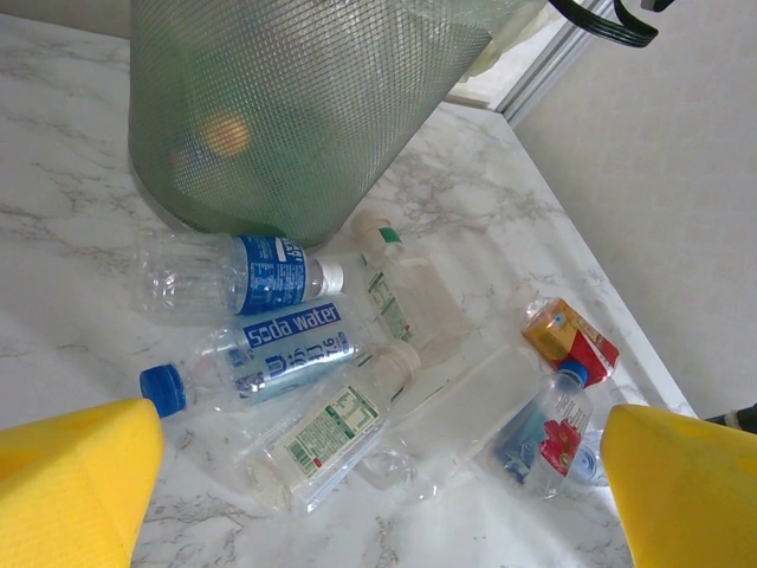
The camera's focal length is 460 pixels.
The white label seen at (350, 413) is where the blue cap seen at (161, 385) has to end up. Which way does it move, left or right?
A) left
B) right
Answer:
B
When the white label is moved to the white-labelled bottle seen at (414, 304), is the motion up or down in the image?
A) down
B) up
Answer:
B
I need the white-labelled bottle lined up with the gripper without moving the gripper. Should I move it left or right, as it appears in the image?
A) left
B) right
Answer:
A
